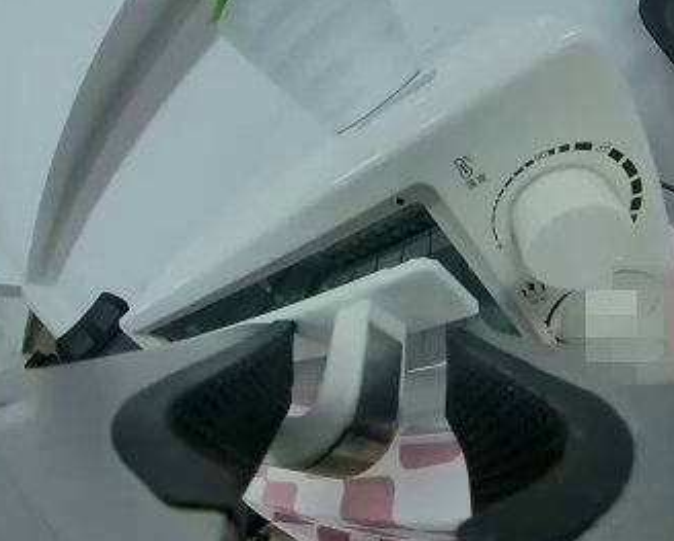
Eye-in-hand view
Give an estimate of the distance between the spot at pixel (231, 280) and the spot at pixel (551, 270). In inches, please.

about 5.6 inches

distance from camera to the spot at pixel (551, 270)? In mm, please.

about 85 millimeters

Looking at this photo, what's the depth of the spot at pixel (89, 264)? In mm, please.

about 1450 millimeters

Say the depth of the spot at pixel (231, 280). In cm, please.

about 16.2 centimeters

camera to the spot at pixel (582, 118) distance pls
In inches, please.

about 2.5 inches

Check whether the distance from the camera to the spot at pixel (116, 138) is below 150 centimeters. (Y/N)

Y

